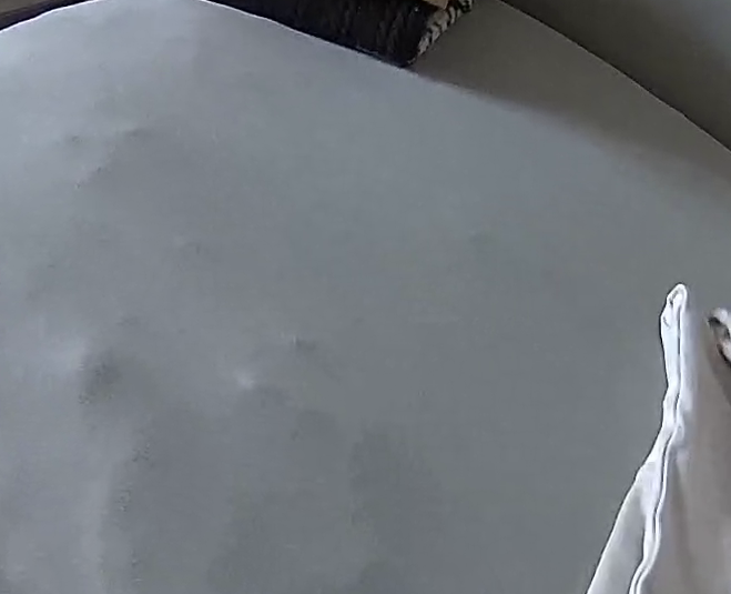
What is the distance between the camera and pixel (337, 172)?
The depth is 36.1 centimeters.
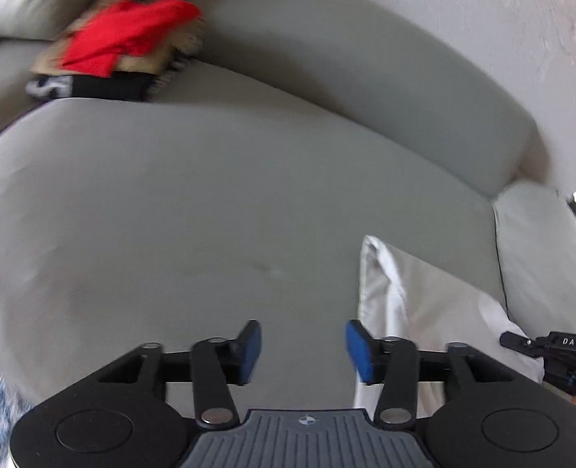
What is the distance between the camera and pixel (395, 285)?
The depth is 28.2 centimeters.
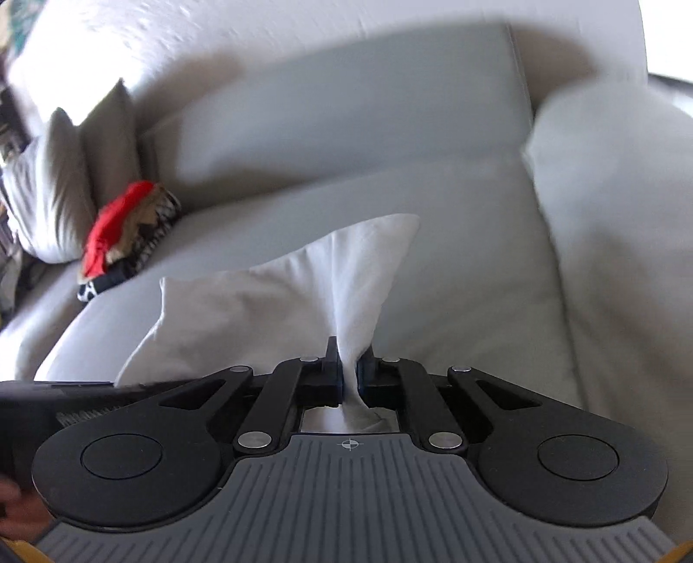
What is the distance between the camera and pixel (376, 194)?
The depth is 44.7 centimeters.
